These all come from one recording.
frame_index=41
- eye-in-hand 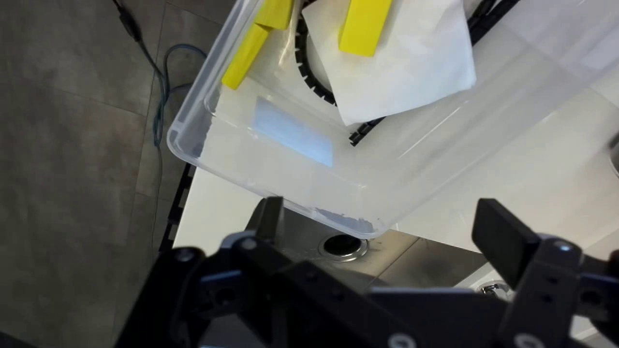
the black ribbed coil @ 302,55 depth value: 31.2cm
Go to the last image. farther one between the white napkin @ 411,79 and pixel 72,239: pixel 72,239
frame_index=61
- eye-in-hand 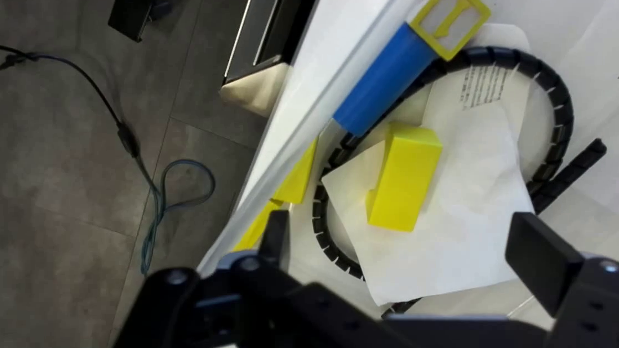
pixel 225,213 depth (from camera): 135.2cm
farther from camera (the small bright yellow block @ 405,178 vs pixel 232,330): the small bright yellow block @ 405,178
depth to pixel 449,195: 27.7cm
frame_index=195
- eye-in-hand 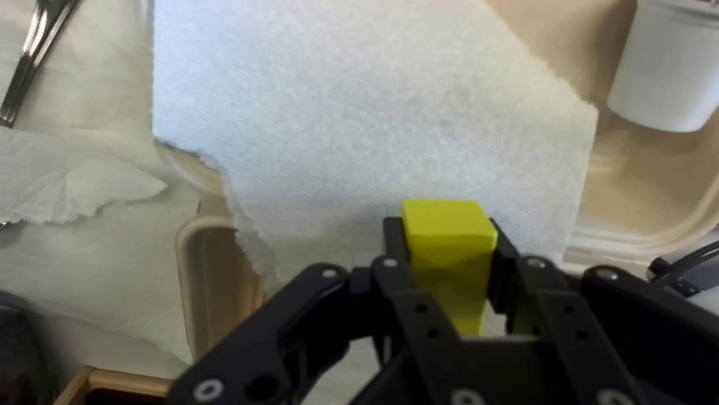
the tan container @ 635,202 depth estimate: 19.5cm
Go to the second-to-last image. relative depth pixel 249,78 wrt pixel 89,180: -99.0cm
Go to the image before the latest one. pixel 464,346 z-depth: 8.6cm
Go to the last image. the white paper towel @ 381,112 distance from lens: 17.3cm
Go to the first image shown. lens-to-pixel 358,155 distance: 40.8cm
